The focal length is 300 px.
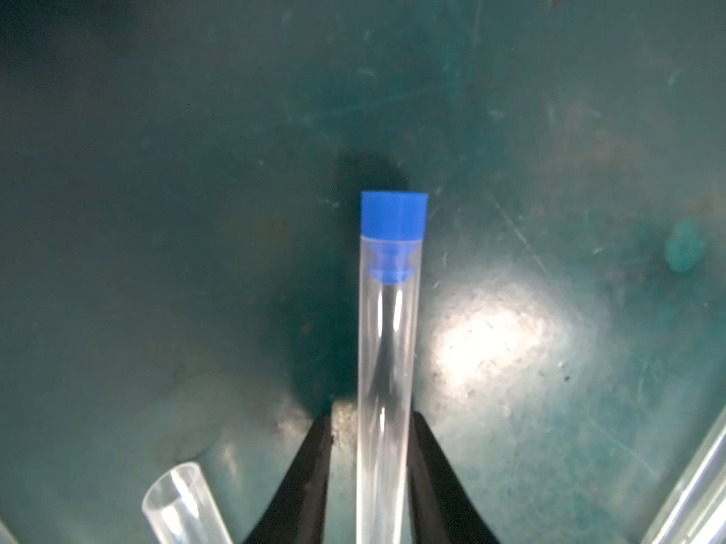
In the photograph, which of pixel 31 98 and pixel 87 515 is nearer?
pixel 31 98

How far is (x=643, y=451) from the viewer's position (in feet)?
0.322

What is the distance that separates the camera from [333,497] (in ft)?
0.331

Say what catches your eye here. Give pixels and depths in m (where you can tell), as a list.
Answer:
- clear test tube [385,352]
- blue stopper [394,214]: 0.068 m

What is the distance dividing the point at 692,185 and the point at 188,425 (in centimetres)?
15.2

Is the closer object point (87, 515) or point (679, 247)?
point (679, 247)

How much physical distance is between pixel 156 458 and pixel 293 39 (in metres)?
0.116

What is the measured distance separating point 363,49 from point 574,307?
0.084 meters

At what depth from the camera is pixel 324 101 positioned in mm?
70

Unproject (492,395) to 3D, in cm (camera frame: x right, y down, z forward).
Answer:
(4.0, 3.5, 9.2)

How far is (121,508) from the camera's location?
0.330 ft

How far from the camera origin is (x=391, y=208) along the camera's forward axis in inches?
2.68

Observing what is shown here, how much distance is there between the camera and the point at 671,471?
101mm

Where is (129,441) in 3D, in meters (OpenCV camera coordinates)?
(-0.070, 0.048, 0.094)

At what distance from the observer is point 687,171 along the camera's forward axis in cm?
7.5

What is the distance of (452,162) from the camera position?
74 mm

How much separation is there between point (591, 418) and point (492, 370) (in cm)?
3.8
